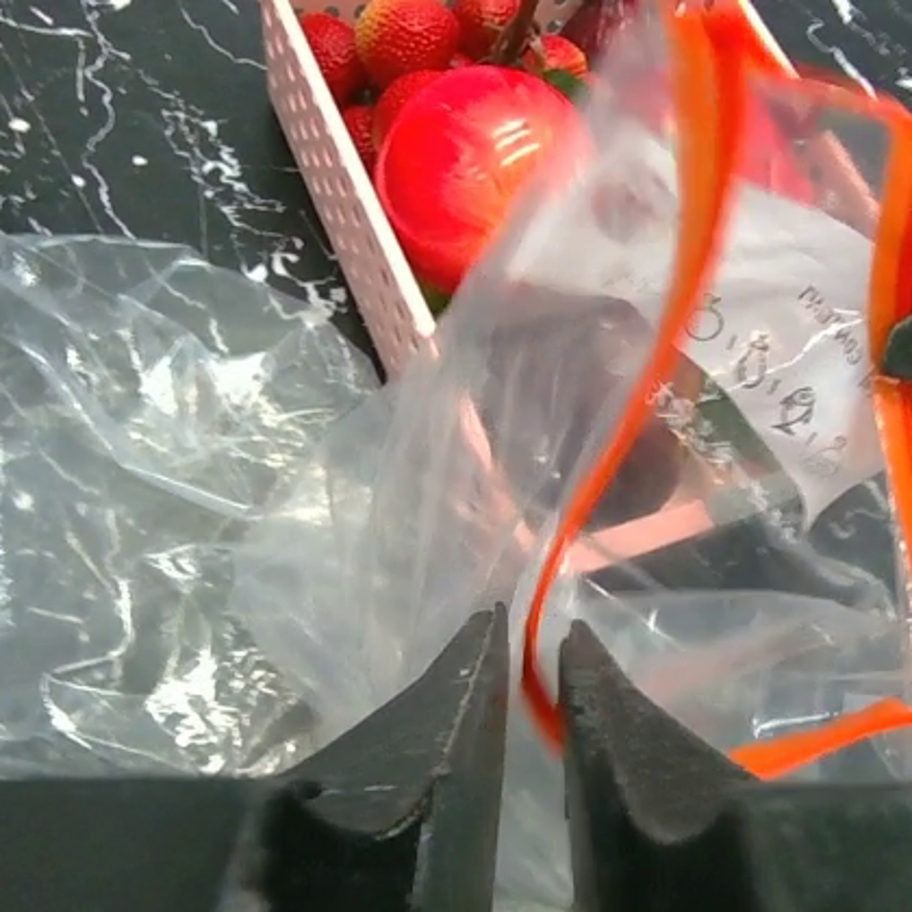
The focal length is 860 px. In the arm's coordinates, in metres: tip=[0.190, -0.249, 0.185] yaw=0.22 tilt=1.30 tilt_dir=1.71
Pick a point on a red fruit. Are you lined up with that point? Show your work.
Red fruit: pixel (404, 33)
Spot straight below the gripper: (397, 766)
Error right in the image ≈ -0.028 m
Error up in the image ≈ 0.257 m
Image right, in the arm's axes = (cos(yaw), sin(yaw)) = (cos(0.22), sin(0.22)) = (0.976, 0.218)
Image up, in the arm's axes = (-sin(yaw), cos(yaw)) = (-0.218, 0.976)
Move = error right × image right + error up × image up = -0.028 × (0.976, 0.218) + 0.257 × (-0.218, 0.976) = (-0.083, 0.245) m
New position = tip + move = (0.190, -0.249) + (-0.083, 0.245) = (0.107, -0.004) m
Distance to move = √((-0.083)² + 0.245²) = 0.259 m
Lined up (within 0.02 m)? 0.259 ≥ 0.02, so no
